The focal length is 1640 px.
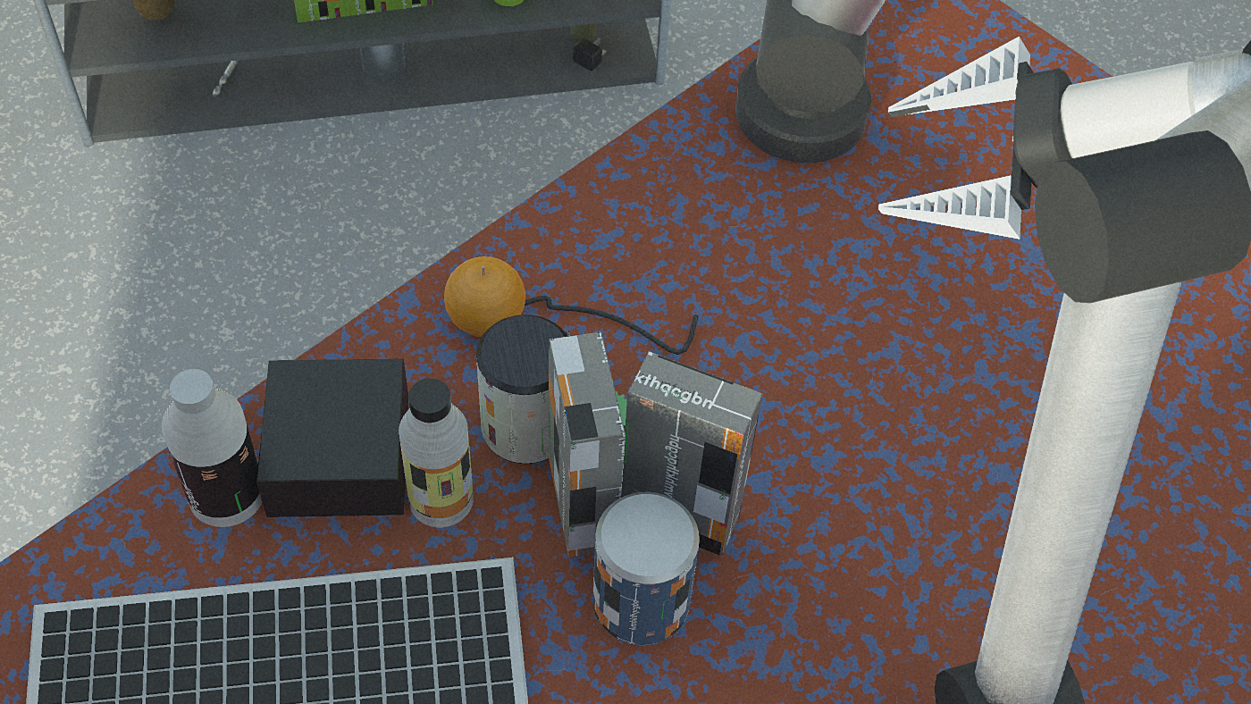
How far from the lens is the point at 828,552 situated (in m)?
1.287

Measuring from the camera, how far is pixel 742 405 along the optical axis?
1.148m

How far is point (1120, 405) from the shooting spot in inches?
32.81

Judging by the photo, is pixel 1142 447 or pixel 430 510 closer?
pixel 430 510

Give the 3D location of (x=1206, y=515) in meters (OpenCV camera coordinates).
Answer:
(0.467, 0.131, 1.319)

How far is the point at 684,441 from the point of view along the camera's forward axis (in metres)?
1.171

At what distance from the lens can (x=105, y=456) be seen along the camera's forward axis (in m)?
2.130

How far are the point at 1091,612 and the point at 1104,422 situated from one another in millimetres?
470

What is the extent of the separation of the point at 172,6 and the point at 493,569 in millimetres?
1399

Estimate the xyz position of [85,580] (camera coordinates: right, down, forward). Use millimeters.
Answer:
(-411, 174, 1250)

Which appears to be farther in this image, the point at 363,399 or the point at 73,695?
the point at 363,399

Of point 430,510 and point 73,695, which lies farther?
point 430,510

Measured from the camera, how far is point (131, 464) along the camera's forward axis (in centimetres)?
212.4

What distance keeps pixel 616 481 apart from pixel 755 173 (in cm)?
42.6

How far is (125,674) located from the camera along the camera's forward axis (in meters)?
1.194

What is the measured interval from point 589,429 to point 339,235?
1.288m

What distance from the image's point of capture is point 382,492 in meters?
1.261
